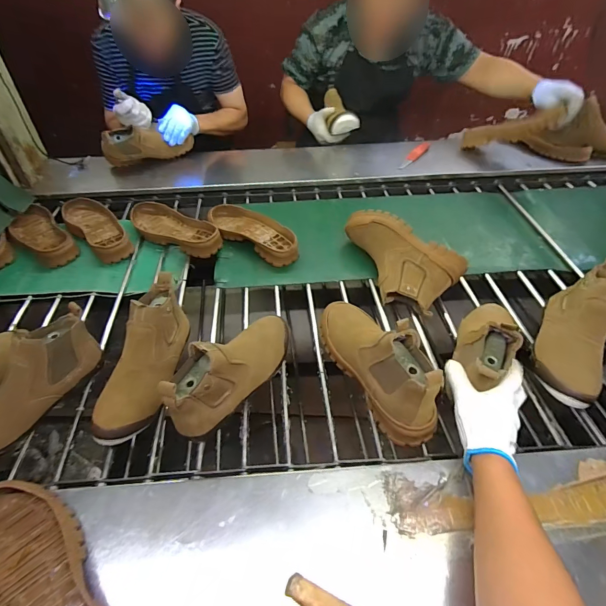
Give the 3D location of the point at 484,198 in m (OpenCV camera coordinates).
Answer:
(0.518, -0.307, 1.086)

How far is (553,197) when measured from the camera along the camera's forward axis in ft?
3.72

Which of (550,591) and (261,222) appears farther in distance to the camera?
(261,222)

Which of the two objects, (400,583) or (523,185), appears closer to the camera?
(400,583)

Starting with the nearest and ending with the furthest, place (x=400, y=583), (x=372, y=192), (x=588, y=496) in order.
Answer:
1. (x=400, y=583)
2. (x=588, y=496)
3. (x=372, y=192)

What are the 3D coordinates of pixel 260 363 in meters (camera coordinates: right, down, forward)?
(-0.076, 0.101, 0.605)

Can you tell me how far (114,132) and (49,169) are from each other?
24.1 cm

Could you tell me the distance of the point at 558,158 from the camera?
45.92 inches

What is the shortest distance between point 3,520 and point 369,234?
2.595ft

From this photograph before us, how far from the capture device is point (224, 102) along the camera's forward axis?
3.977 feet

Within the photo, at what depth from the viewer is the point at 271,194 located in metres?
1.07

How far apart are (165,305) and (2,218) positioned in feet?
2.00

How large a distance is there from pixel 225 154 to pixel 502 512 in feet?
4.04

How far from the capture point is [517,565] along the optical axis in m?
0.37

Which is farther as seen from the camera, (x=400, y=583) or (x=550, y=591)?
(x=400, y=583)

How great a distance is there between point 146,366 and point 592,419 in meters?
0.80

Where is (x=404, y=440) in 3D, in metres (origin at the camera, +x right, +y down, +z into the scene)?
(0.151, 0.212, 0.578)

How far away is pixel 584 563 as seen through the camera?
1.567 ft

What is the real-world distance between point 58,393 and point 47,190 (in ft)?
2.53

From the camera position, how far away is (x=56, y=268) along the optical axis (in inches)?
30.06

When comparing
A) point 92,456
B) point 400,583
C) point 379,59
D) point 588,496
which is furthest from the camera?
point 379,59

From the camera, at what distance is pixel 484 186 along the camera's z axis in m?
1.16

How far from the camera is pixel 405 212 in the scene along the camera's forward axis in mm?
1020
